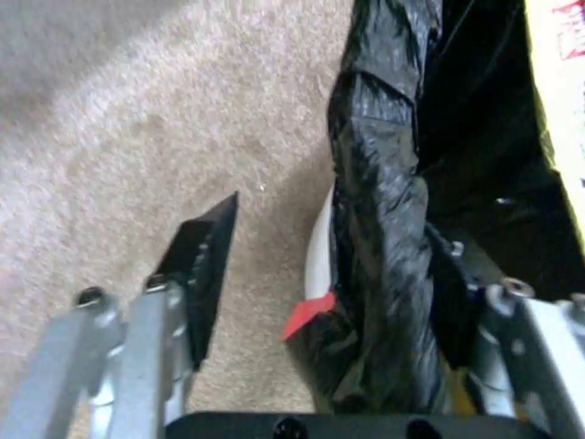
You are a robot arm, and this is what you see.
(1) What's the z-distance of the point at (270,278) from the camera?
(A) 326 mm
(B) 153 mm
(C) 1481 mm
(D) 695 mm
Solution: (A)
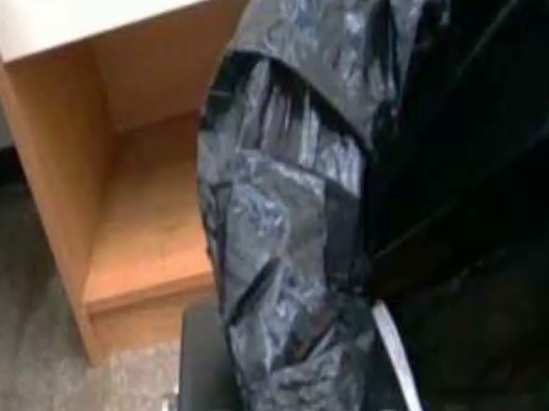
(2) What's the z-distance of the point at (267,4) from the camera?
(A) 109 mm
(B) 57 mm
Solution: (A)
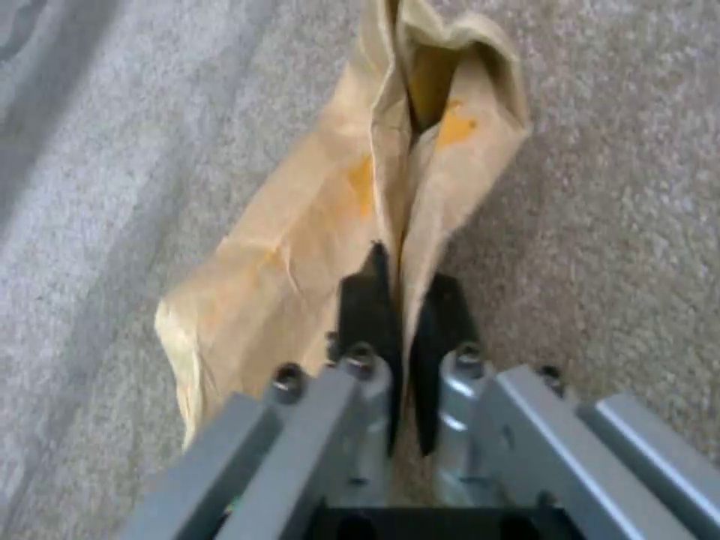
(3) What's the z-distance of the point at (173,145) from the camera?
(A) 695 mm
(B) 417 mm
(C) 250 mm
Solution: (C)
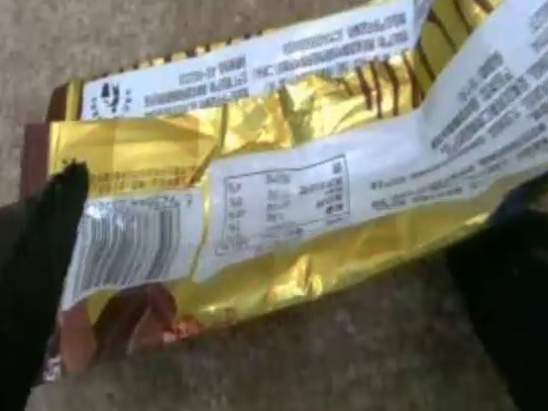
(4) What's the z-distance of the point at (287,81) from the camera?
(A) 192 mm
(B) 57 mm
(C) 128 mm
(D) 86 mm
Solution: (C)
